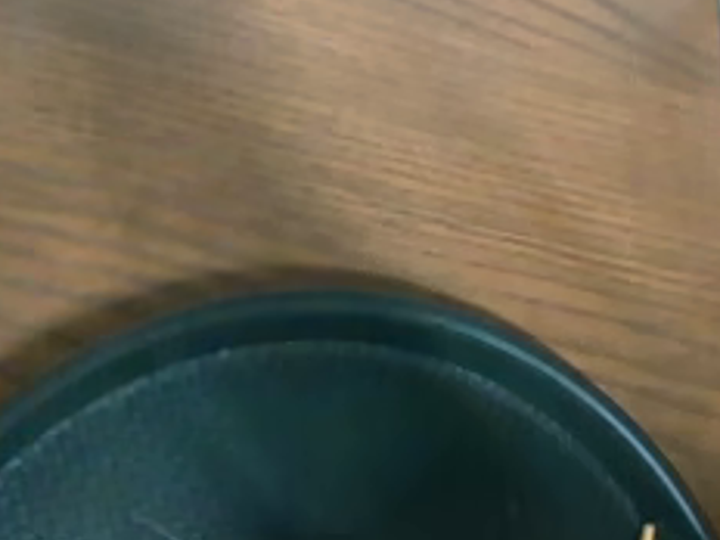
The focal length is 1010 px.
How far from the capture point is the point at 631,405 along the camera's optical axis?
1.442ft

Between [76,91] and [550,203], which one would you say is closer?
[76,91]

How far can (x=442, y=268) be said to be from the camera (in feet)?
1.40

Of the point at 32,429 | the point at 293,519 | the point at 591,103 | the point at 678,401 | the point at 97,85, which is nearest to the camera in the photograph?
the point at 32,429

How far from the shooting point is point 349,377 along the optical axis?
39.2 centimetres

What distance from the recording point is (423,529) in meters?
0.38

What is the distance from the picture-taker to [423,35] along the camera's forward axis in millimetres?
459

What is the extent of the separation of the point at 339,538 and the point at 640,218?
0.21m

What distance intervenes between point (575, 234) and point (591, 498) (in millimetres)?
120

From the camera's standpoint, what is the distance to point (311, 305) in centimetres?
38.5

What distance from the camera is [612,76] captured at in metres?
0.49

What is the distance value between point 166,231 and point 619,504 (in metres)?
0.22

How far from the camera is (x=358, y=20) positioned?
0.45m

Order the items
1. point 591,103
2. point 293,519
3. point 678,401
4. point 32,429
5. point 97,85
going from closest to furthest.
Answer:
point 32,429, point 293,519, point 97,85, point 678,401, point 591,103

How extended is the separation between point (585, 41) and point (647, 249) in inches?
4.28

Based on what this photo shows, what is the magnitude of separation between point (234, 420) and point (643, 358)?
7.54 inches

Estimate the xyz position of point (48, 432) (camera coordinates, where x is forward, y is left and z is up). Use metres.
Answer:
(0.346, 0.104, -0.055)

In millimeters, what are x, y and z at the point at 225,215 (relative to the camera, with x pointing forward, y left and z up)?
(397, 51, 21)

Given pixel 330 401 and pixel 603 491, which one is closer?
pixel 330 401

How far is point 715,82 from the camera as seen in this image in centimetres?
51.9

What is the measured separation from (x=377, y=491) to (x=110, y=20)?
0.21 m

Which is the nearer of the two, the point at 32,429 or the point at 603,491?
the point at 32,429

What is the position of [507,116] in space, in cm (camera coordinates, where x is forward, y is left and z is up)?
(46.2, -6.9, 7.0)
